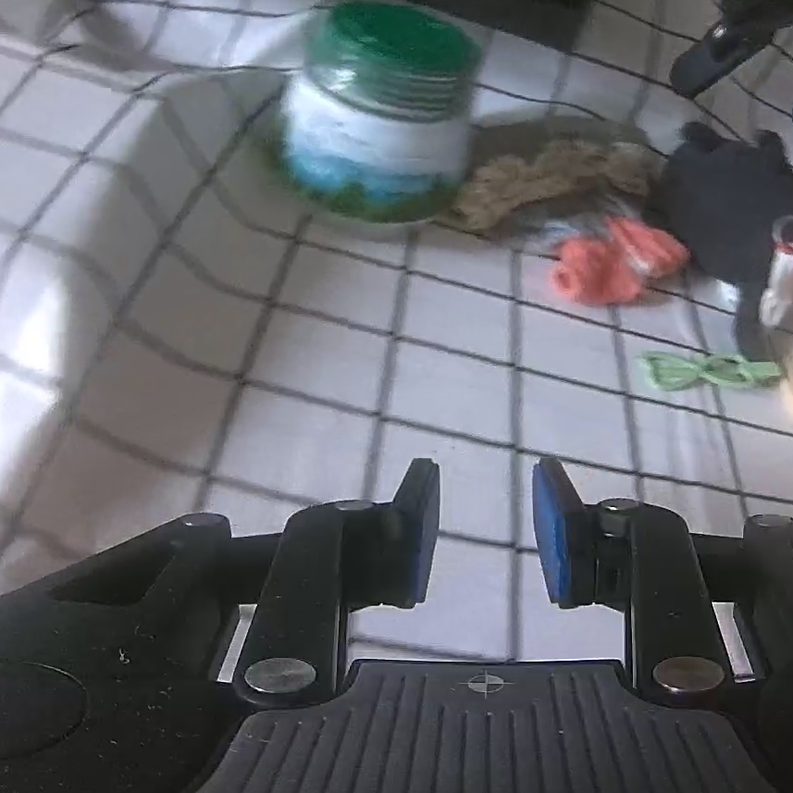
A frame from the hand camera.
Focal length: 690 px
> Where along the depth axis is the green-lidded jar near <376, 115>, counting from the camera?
25.1 cm
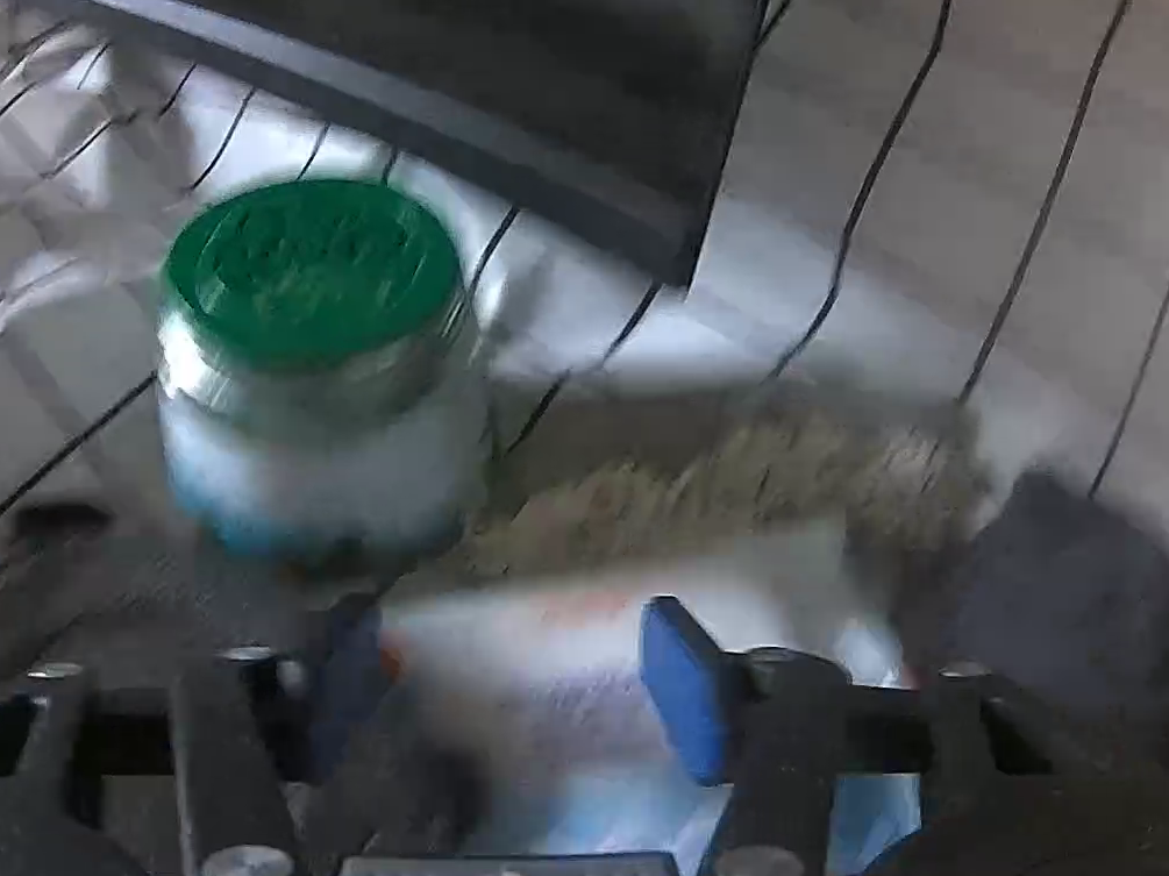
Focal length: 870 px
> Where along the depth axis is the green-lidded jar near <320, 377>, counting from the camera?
16.5 cm
